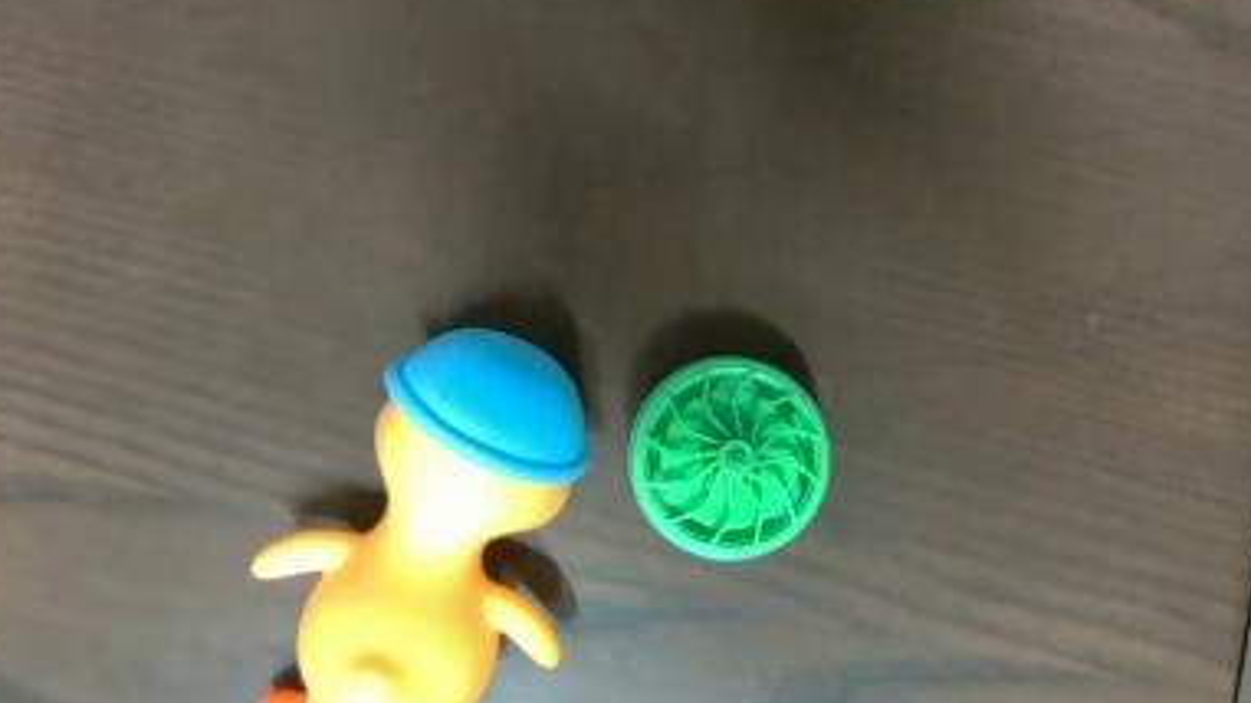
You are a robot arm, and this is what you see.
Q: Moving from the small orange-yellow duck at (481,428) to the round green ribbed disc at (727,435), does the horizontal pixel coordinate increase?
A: Yes.
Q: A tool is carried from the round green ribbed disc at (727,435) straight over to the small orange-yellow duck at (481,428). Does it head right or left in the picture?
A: Left.
